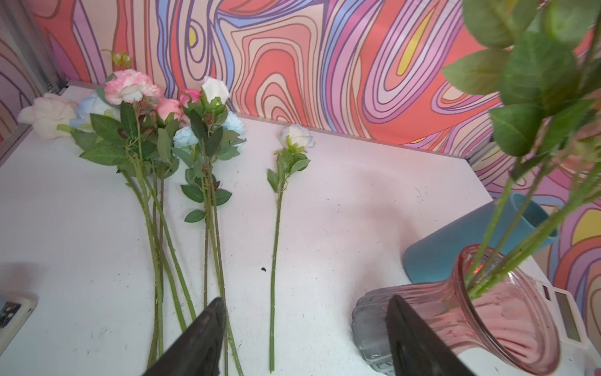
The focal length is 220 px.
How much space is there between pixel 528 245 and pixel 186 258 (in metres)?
0.41

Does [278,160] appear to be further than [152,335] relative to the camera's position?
Yes

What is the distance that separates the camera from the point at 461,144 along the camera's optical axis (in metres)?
0.78

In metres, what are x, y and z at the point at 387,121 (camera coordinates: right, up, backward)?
(0.265, 0.190, -0.666)

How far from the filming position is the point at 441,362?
0.06 m

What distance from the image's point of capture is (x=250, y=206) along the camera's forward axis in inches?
16.46

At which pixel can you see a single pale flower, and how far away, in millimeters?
(277, 213), 427 millimeters

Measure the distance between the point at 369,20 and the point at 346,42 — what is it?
58mm

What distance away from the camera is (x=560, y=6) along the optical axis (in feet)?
0.48

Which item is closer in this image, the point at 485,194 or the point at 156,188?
the point at 156,188

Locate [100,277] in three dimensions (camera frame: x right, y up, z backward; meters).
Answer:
(-0.259, -0.108, -0.293)

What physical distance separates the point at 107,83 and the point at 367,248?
517 mm

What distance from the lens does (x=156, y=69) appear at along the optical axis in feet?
1.57

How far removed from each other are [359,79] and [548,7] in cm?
43.7

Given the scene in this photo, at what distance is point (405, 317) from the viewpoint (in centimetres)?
8.1

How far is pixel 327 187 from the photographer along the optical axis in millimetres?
505

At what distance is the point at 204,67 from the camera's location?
0.49 meters

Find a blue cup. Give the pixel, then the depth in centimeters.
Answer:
(467, 236), 34.2 centimeters

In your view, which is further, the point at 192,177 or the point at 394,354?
the point at 192,177
